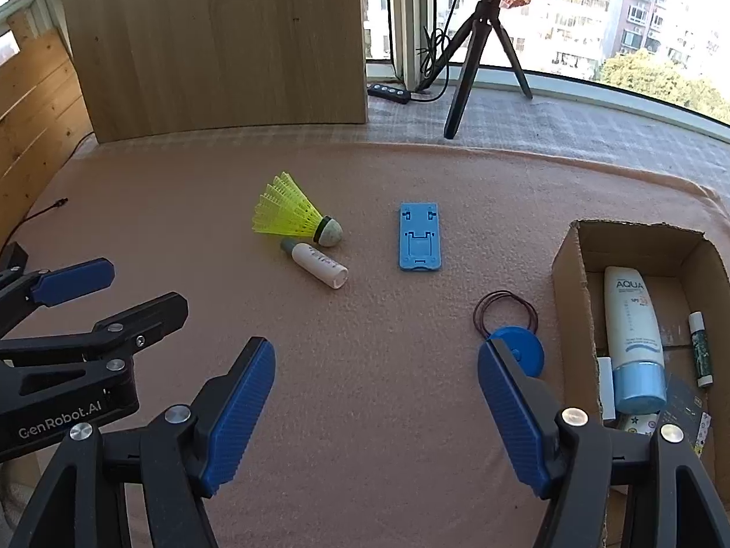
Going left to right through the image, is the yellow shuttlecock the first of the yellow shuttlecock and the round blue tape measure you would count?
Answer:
Yes.
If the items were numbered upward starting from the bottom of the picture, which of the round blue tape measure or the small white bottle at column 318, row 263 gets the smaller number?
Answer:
The round blue tape measure.
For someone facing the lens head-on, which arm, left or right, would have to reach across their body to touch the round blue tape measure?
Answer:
Right.
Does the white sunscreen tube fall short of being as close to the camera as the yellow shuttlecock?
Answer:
No.
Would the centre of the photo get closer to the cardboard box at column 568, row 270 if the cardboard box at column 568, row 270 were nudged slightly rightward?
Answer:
No.
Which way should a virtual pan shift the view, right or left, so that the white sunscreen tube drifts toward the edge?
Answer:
Left.
